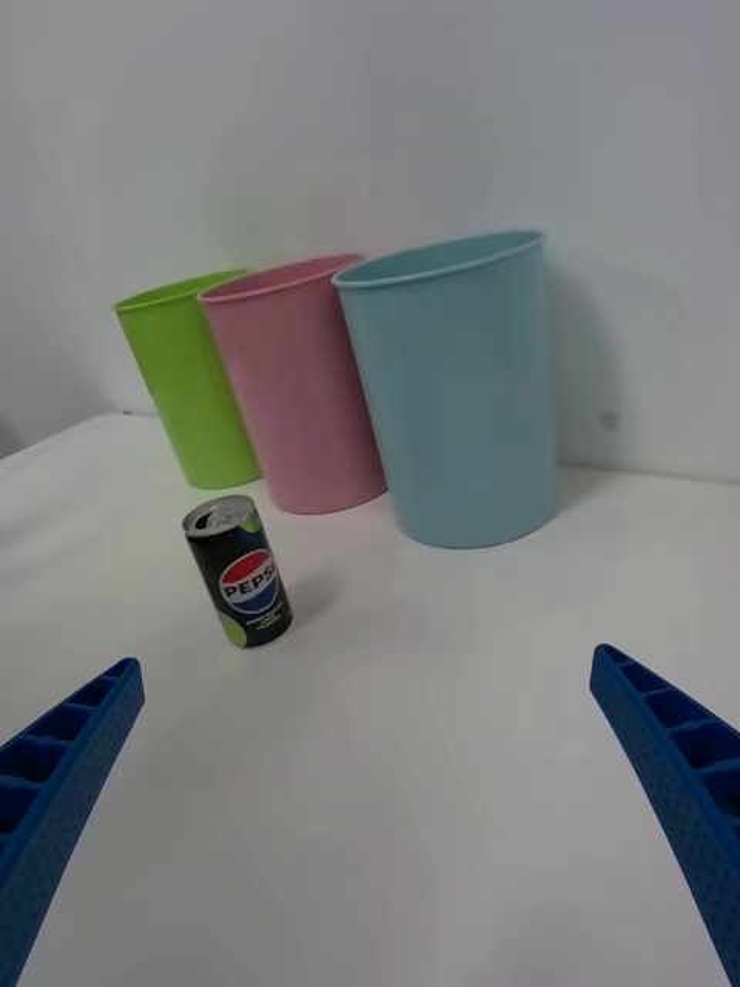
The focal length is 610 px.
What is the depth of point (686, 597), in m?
0.395
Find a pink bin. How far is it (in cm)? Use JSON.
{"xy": [289, 355], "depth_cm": 52.7}
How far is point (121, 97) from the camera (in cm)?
70.8
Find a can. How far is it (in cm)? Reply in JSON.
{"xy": [230, 546], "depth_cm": 40.5}
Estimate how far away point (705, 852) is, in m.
0.090
